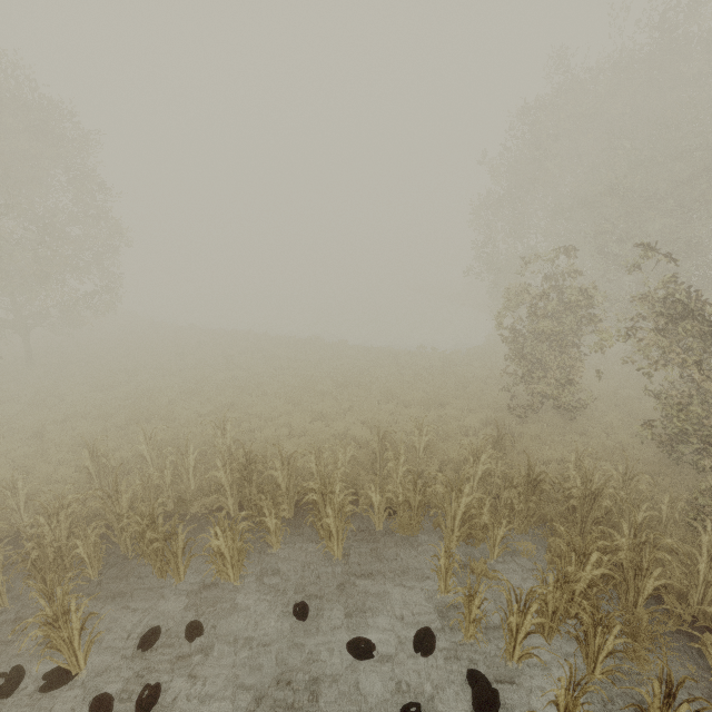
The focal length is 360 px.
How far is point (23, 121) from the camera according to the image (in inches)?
598

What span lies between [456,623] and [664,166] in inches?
768

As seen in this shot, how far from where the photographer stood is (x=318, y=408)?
13.4 meters

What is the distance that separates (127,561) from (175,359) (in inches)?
594

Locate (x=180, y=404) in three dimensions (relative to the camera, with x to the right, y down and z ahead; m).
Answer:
(-6.88, 1.90, 13.97)

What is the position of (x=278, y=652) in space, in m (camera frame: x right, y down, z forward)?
(-1.25, 4.78, 5.74)

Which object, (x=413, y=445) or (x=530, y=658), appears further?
(x=413, y=445)

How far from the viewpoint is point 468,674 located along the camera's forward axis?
529cm

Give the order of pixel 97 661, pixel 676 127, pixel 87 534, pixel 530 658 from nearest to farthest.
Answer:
pixel 530 658 < pixel 97 661 < pixel 87 534 < pixel 676 127

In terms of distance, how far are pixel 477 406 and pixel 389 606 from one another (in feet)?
28.9

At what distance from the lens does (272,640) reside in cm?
591

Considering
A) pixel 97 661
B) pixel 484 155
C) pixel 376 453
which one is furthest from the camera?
pixel 484 155

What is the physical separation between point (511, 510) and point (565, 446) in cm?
428

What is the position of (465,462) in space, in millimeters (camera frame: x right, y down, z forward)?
(2980, 2889, 9680)

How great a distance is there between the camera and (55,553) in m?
6.68

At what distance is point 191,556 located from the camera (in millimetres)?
6941

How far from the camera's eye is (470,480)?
337 inches

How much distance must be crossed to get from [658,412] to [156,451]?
16.9m

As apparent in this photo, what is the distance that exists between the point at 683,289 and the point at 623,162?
10.8 metres

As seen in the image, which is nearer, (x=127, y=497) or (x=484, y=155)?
(x=127, y=497)

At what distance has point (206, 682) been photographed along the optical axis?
5.35 meters

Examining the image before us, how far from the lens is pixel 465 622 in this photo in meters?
5.65

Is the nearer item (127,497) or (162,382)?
(127,497)
